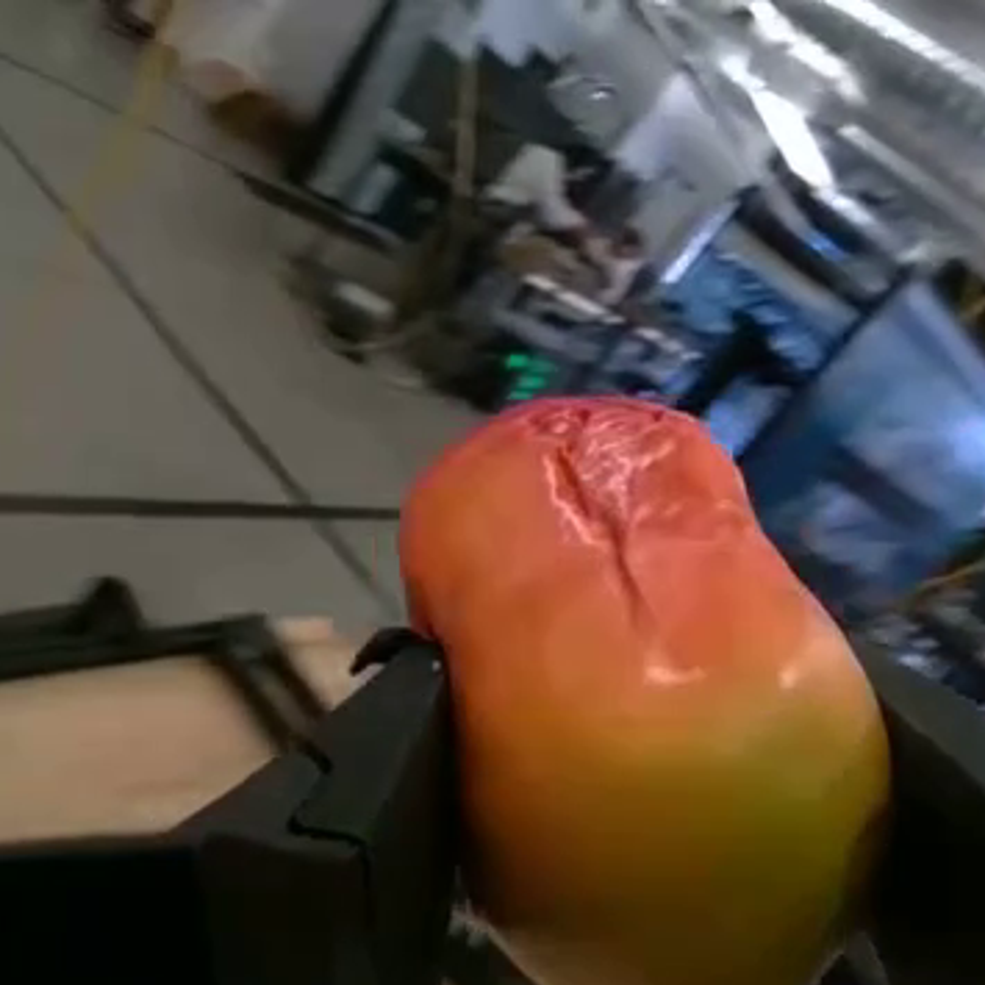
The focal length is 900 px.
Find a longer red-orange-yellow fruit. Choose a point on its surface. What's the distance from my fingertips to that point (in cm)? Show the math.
Where the fingertips would meet: at (645, 665), depth ≈ 11.0 cm
Longer red-orange-yellow fruit: at (675, 747), depth ≈ 7.6 cm
Forward = object depth − fingertip depth = 7.6 − 11.0 = -3.4 cm
Right of the fingertips ≈ -0.1 cm
Down from the fingertips ≈ 0.1 cm
Distance = √(forward² + right² + down²) = √((-3.4)² + (-0.1)² + 0.1²) = 3.4 cm
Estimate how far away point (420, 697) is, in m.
0.086
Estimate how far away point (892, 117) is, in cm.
441.7
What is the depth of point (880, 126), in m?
4.504
